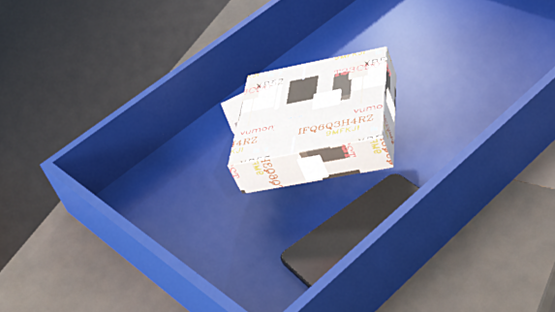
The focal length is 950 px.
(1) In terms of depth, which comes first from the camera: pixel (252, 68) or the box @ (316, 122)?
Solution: The box @ (316, 122)
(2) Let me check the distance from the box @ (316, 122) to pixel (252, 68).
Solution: 26.3 centimeters
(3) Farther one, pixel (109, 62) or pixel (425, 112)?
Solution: Pixel (109, 62)
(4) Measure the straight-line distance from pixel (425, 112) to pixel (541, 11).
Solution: 21.7 centimeters
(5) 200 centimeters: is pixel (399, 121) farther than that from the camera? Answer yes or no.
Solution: No
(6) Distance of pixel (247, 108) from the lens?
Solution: 101.3 centimeters
